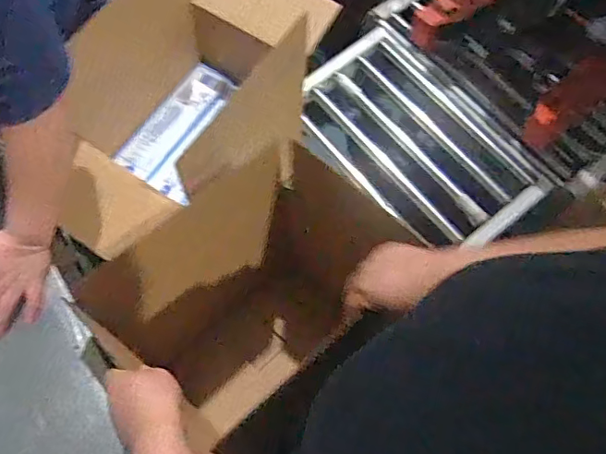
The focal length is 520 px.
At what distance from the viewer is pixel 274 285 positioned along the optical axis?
3.410 ft

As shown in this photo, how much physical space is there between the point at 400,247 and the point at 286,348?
19.42 inches

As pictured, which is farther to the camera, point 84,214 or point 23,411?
point 84,214

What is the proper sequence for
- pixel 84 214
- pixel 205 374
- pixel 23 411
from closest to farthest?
1. pixel 23 411
2. pixel 84 214
3. pixel 205 374

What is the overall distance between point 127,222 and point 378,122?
706 mm

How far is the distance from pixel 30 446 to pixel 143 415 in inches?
9.67

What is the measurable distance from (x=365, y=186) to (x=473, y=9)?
0.504 metres

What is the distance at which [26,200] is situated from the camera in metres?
0.724

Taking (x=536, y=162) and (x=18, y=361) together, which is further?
(x=536, y=162)

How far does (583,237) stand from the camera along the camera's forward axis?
1.721 feet

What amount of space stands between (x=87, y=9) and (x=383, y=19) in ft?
2.714

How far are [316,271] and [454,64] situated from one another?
68.0cm

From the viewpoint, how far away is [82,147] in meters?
0.832

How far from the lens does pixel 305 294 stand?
3.462 ft

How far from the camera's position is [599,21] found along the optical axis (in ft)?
3.298

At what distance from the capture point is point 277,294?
104.2 centimetres

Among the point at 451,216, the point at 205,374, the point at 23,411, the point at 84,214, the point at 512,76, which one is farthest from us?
the point at 512,76

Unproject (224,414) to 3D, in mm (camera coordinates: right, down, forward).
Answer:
(-141, 335, 923)

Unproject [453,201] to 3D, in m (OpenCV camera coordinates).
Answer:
(0.343, -0.058, 1.194)

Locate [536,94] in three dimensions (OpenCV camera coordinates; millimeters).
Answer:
(590, -335, 1325)

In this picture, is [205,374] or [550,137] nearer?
[205,374]

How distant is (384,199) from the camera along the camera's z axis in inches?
47.56

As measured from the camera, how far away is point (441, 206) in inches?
47.05
